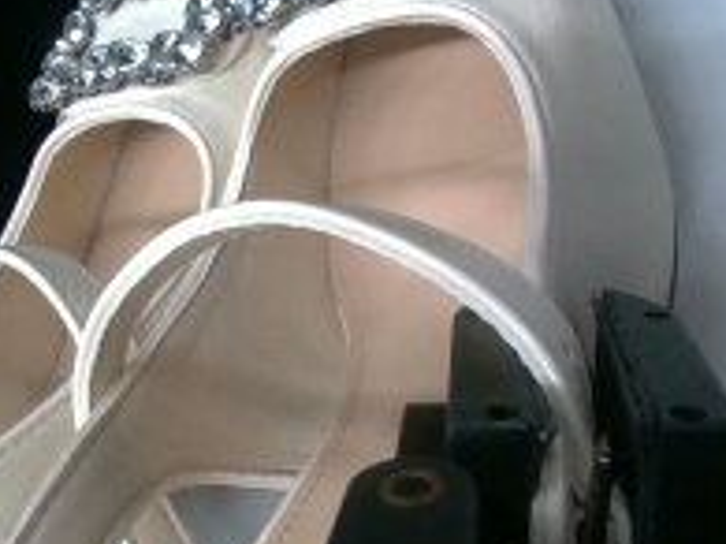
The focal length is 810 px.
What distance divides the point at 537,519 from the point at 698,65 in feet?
0.344

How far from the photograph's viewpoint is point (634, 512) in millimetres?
76

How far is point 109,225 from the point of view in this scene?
0.689 ft

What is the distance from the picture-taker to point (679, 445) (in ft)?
0.233

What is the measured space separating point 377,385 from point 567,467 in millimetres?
75

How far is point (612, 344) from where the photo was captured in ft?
0.298

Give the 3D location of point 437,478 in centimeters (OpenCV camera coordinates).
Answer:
(0.7, 1.9, 7.3)

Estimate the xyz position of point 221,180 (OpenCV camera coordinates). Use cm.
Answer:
(-2.5, -1.7, 15.6)

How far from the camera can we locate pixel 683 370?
0.268ft

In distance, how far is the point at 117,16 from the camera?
0.192 m

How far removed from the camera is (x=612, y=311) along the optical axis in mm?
98

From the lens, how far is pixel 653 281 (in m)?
0.129

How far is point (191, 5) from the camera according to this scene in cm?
17.3

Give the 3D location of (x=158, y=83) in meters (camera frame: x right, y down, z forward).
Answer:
(-0.041, -0.038, 0.174)

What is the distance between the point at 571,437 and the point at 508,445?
0.012m
